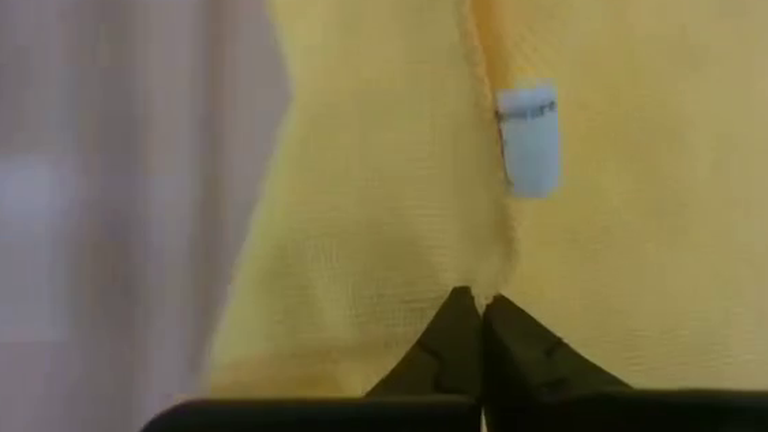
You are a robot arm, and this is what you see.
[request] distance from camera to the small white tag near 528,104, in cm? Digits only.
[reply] 12.5
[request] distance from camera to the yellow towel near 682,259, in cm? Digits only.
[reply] 12.5
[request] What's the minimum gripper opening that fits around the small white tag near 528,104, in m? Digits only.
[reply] 0.015
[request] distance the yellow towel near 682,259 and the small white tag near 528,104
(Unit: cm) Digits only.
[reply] 6.2
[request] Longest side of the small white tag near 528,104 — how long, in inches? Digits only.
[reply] 1.2
